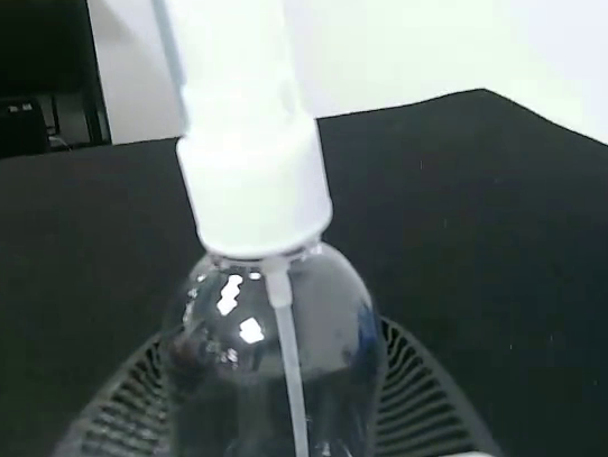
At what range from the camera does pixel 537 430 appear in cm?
18.2

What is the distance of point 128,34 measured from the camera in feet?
4.252

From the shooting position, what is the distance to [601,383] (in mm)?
198

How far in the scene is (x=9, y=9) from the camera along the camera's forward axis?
3.918 ft

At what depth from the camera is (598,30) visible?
1.493 ft

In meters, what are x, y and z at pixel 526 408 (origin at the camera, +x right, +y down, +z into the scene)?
(0.083, 0.067, 0.190)

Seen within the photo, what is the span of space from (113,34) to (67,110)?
0.243 m

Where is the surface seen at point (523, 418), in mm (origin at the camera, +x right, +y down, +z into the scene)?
(81, 70, 187)

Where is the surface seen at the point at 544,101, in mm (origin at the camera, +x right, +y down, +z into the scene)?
(243, -128, 519)

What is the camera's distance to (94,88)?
1347 millimetres

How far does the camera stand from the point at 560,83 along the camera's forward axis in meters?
0.500

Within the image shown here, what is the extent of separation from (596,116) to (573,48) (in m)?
0.066

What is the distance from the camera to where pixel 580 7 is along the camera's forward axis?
0.461 metres

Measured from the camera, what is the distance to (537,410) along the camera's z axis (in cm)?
18.9
